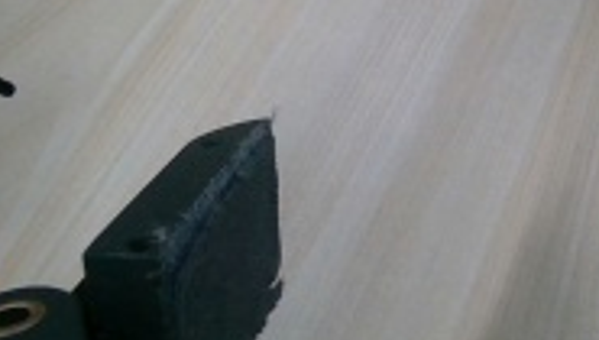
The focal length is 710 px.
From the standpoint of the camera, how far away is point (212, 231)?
0.274ft

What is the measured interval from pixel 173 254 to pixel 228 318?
0.017 m

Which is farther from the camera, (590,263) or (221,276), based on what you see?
(590,263)

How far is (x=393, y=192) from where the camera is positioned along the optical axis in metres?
0.185

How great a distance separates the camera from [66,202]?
0.202 metres

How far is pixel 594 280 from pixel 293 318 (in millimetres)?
73

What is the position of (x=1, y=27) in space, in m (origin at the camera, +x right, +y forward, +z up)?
(-0.091, 0.239, 0.045)

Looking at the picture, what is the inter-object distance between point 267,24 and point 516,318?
0.383 feet

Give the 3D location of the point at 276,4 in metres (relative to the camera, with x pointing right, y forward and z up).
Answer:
(-0.007, 0.225, 0.052)

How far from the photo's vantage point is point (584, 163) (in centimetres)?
17.8

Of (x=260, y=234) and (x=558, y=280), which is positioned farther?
(x=558, y=280)

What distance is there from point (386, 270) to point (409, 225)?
0.013m

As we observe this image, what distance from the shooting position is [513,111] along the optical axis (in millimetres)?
190

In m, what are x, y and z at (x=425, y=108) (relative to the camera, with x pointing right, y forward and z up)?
(0.036, 0.196, 0.017)

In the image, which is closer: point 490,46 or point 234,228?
point 234,228

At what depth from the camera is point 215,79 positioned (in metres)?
0.214

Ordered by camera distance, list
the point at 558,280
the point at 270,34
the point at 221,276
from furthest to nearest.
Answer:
the point at 270,34 → the point at 558,280 → the point at 221,276

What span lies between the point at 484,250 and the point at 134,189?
94 mm

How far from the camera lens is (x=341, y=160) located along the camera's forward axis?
19.3cm

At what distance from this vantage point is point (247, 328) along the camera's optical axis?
95 millimetres

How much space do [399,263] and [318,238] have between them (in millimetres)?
22

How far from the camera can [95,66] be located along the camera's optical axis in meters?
0.225

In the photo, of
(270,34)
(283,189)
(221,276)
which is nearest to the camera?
(221,276)
